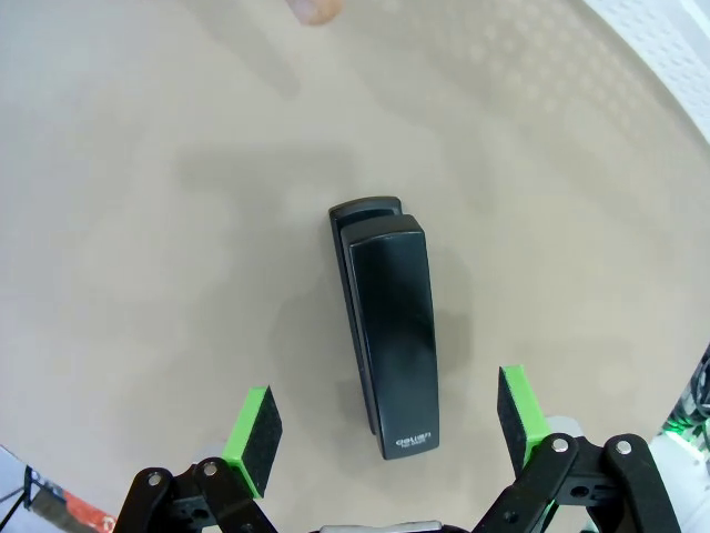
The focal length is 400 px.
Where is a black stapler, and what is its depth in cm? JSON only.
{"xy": [381, 244], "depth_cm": 13.5}
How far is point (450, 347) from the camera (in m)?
0.206
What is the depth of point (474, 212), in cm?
19.1
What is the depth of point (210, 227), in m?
0.177
